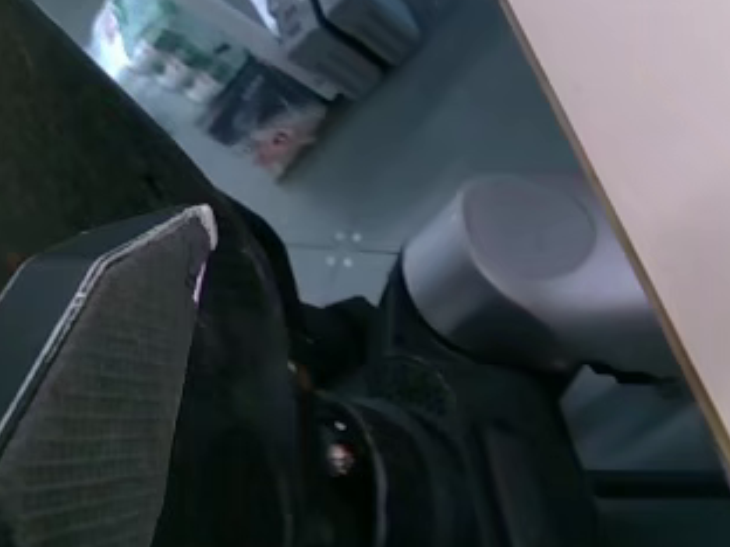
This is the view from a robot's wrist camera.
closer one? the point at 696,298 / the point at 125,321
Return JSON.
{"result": "point at 125,321"}
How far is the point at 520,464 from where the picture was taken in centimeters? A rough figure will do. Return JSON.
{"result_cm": 35}
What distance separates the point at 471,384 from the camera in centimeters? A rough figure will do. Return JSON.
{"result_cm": 40}
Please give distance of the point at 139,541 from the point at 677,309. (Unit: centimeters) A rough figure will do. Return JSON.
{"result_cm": 15}
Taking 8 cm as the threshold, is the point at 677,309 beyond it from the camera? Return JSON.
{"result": true}
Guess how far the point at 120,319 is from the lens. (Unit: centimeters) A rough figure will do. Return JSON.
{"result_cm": 8}
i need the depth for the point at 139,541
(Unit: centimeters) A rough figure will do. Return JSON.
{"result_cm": 8}
